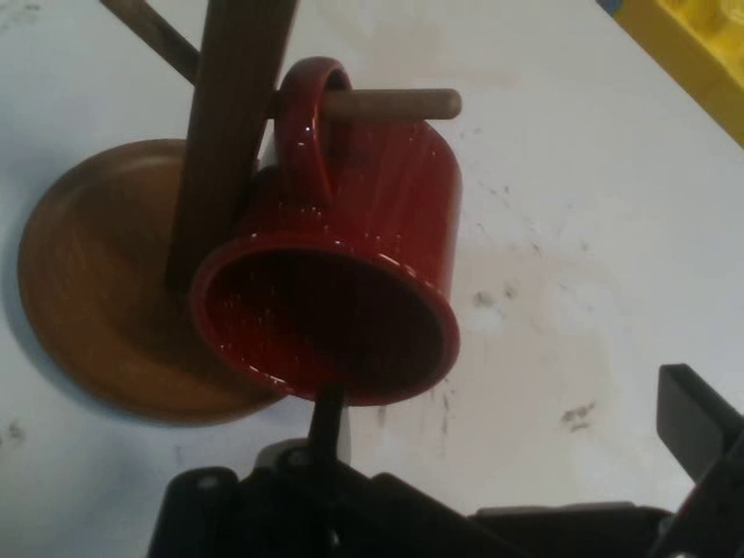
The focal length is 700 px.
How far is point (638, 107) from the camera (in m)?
0.537
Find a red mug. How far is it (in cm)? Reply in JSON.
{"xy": [327, 291], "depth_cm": 31.0}
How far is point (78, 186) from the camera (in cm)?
32.2
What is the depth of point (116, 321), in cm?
30.3
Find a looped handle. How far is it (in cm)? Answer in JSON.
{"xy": [310, 76], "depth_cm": 22.6}
